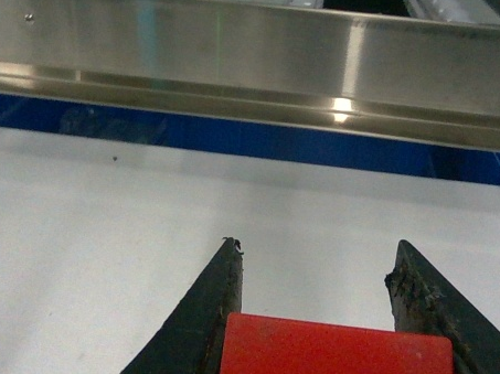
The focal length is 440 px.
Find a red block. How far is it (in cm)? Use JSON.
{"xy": [282, 365], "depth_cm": 6.4}
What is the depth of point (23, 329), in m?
0.320
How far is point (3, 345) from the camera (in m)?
0.310
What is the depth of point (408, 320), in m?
0.078
